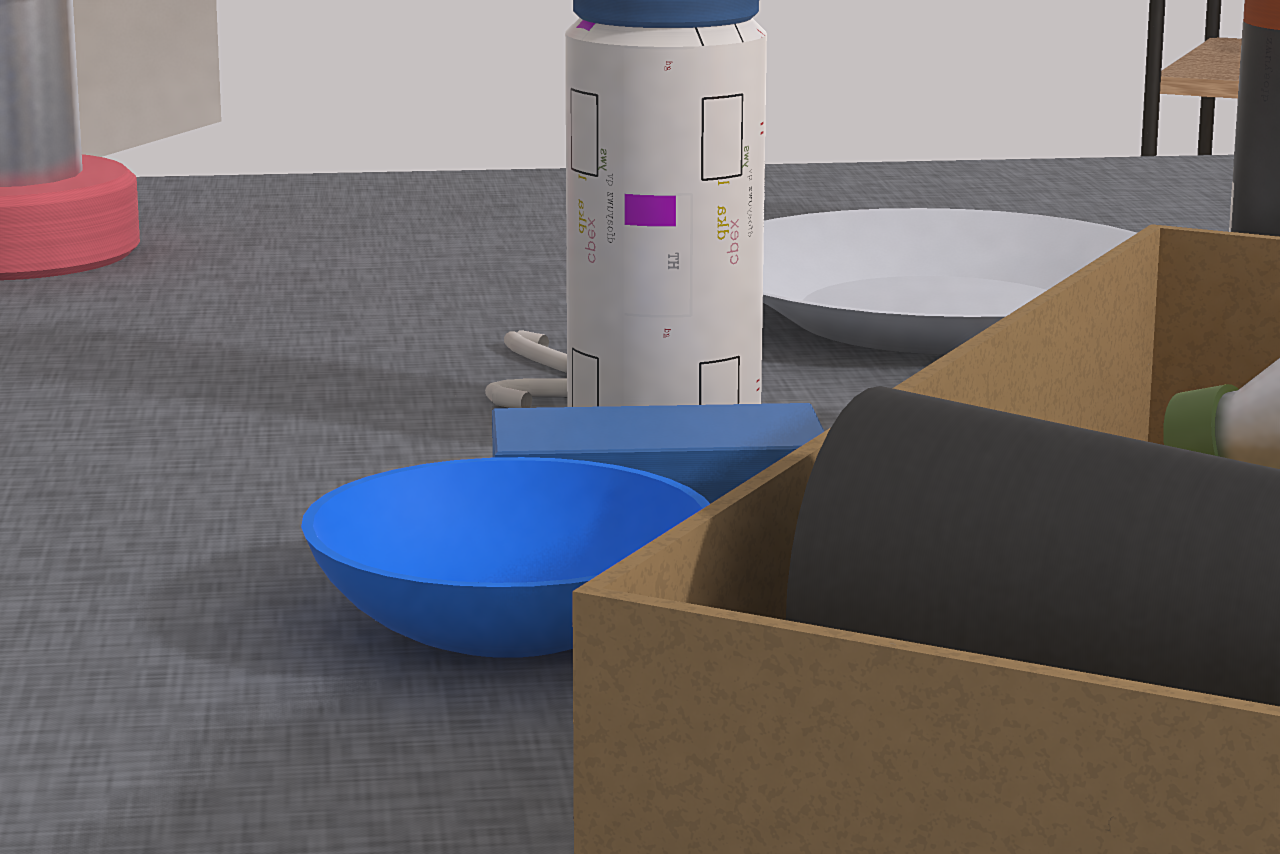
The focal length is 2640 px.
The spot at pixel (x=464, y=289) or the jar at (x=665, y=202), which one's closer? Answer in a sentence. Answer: Pretty sure it's the jar at (x=665, y=202).
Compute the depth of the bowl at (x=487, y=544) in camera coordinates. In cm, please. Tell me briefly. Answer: Roughly 72.7 centimetres.
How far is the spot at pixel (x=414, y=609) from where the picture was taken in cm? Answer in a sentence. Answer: The camera is 64.6 centimetres from the spot at pixel (x=414, y=609).
